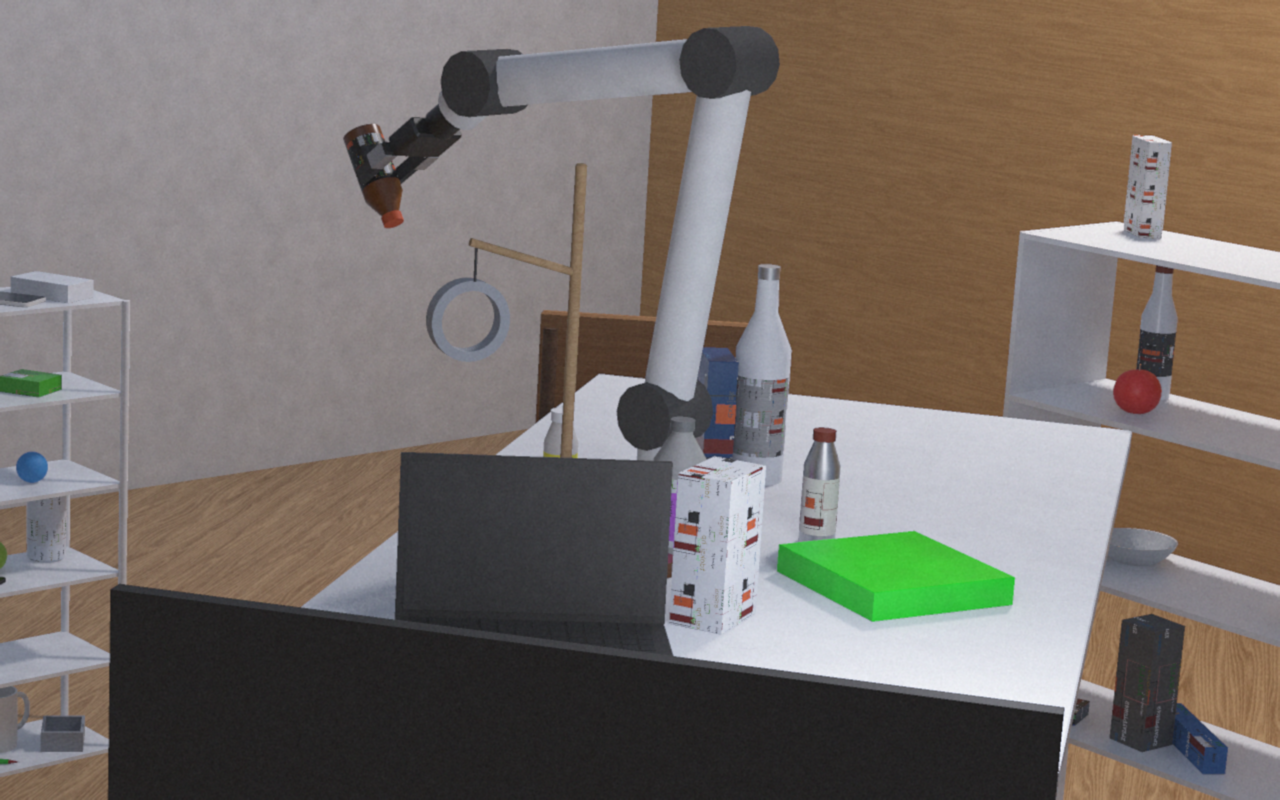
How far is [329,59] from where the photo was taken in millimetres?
6655

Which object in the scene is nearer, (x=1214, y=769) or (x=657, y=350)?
(x=657, y=350)

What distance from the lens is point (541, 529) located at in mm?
2802

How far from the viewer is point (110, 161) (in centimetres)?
626.7

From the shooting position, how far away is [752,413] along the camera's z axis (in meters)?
3.478

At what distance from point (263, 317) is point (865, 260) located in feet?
5.368

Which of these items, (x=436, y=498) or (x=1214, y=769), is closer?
(x=436, y=498)

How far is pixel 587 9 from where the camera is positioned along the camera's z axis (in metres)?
7.231

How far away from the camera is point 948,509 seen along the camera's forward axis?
3.433 meters

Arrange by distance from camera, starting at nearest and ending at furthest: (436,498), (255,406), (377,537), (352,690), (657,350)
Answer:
(352,690) < (436,498) < (657,350) < (377,537) < (255,406)

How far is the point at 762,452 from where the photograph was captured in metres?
3.489

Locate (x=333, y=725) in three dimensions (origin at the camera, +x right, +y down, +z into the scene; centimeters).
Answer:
(-28.3, 30.1, 233.9)

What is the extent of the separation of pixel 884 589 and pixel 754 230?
4355 millimetres

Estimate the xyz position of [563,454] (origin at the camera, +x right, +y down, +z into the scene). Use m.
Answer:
(-0.096, 0.068, 3.181)

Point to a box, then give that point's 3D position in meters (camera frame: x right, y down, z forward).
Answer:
(895, 575), at (0.301, 0.207, 2.983)

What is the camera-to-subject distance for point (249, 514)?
20.790 feet

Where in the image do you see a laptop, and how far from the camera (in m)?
(536,547), 2.804 m

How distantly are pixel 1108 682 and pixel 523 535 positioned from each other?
9.541 ft

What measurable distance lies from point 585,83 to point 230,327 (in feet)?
11.318
